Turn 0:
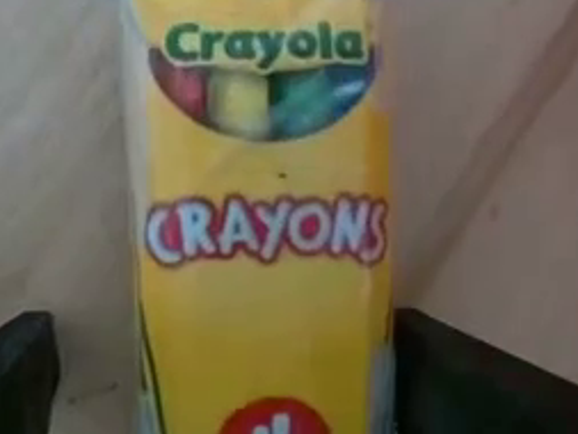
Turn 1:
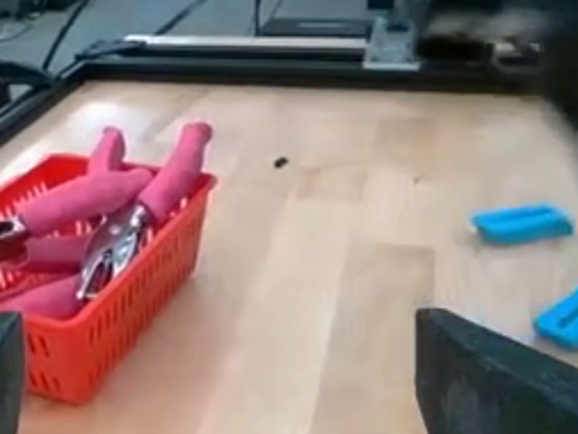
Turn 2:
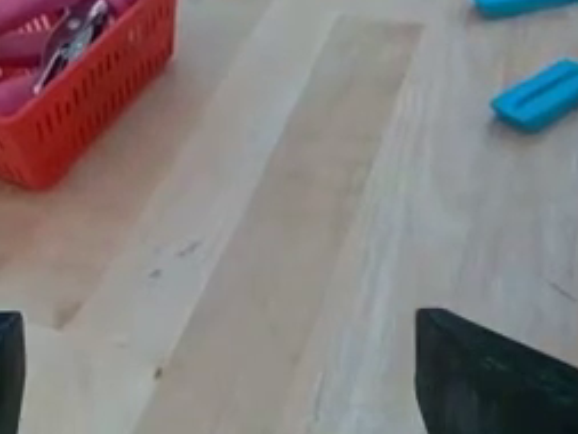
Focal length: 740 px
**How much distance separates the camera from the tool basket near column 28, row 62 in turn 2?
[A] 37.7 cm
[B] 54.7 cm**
A

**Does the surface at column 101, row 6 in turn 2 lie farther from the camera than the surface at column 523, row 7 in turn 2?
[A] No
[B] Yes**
A

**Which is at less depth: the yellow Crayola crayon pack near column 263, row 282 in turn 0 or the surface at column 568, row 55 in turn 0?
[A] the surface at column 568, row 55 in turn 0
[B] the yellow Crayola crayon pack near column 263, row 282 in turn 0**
B

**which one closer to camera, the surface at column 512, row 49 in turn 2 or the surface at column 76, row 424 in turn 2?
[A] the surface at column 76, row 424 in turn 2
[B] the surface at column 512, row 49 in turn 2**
A

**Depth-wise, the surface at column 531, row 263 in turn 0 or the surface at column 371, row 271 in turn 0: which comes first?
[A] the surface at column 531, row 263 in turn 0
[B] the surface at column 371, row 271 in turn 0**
B

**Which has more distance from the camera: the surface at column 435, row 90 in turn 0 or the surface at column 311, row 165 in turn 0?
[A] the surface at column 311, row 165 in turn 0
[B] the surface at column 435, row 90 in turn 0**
B

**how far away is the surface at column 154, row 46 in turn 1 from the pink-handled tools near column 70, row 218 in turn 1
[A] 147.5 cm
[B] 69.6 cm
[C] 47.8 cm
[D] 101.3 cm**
C

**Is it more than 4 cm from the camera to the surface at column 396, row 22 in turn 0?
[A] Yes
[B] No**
A

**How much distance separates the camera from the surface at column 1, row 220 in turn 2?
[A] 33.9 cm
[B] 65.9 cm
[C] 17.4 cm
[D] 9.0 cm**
A

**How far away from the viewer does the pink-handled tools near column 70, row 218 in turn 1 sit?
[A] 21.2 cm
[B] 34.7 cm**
B

